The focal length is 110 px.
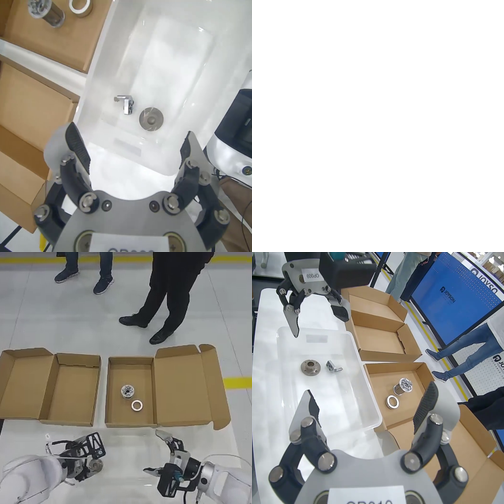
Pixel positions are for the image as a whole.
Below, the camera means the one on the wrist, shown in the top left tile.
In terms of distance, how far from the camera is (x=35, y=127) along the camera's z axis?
0.317 m

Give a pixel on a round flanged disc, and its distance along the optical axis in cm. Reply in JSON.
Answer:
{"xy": [151, 118], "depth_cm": 26.3}

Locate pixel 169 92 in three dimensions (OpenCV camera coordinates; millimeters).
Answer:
(97, -74, 254)

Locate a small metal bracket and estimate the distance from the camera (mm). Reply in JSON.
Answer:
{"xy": [125, 105], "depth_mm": 251}

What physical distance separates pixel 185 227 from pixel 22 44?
18.01 inches

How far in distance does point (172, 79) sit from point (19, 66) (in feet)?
1.274

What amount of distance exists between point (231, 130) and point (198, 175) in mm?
666

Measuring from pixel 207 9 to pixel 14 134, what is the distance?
581 mm

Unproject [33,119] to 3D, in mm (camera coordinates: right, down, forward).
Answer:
(-263, -17, 313)

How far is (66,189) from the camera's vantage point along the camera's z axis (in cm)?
7.0

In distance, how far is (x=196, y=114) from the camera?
25.6 cm

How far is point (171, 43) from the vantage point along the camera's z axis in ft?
0.763

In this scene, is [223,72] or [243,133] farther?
[243,133]

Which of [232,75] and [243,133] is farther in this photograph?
[243,133]

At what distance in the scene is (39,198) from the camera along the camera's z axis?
0.314 meters

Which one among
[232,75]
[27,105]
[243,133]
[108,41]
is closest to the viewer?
[108,41]

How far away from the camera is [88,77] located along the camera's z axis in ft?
0.615

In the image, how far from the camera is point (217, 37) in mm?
218

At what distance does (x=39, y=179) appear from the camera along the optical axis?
26.4 centimetres
